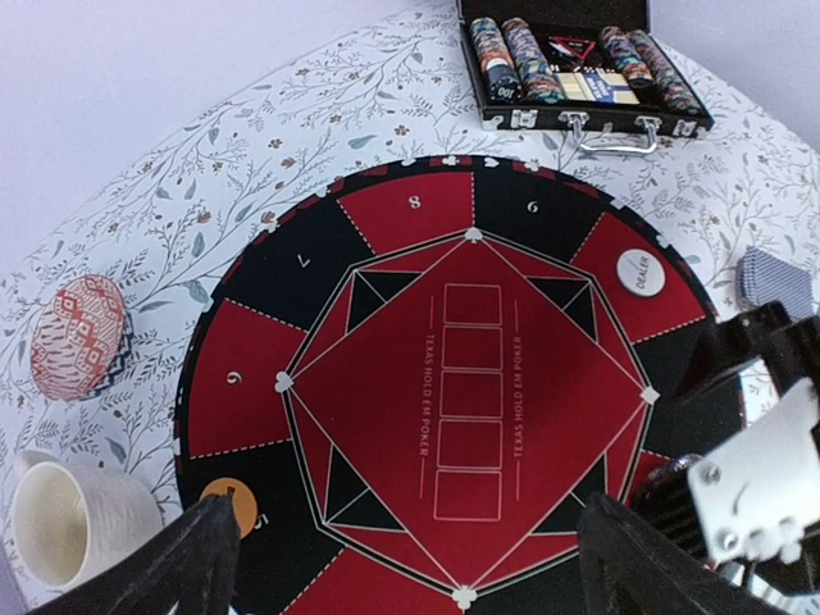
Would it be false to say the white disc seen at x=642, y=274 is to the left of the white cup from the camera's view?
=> yes
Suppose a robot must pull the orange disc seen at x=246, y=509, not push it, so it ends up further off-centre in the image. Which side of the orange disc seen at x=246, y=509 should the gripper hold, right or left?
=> left
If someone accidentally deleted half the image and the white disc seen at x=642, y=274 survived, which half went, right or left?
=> left
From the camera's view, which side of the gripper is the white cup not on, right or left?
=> right
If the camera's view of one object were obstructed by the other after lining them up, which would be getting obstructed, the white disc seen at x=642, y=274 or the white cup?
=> the white disc
